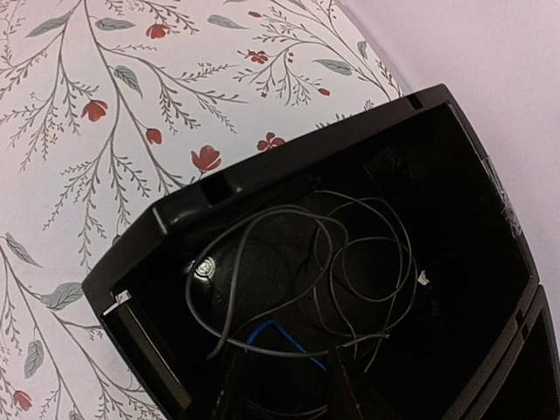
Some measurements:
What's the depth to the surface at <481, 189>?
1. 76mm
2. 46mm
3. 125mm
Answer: 3
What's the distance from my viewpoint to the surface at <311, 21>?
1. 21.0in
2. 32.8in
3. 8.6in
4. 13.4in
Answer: 3
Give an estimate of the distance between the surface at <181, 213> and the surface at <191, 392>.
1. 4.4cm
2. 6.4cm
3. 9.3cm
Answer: 2
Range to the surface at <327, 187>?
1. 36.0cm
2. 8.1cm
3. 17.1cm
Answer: 3
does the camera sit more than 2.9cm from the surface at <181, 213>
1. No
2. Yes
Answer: 2
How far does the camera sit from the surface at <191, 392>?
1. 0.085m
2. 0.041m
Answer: 1
